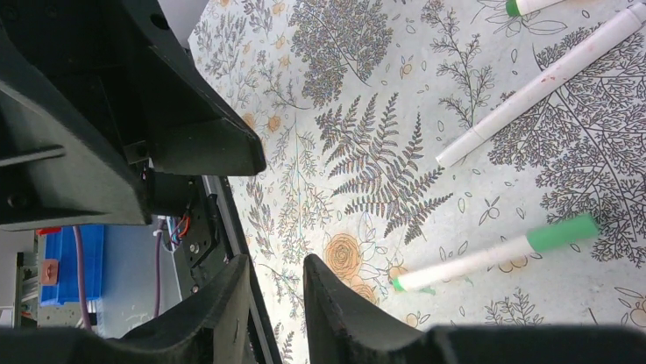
Q: How far to the side of the end effector does the teal marker at (559, 234) lie? Answer in mm.
A: About 156 millimetres to the right.
Q: Forward distance along the approach axis, fingertips to the teal marker at (559, 234)? Answer in mm.
A: 43 millimetres in the pointing direction.
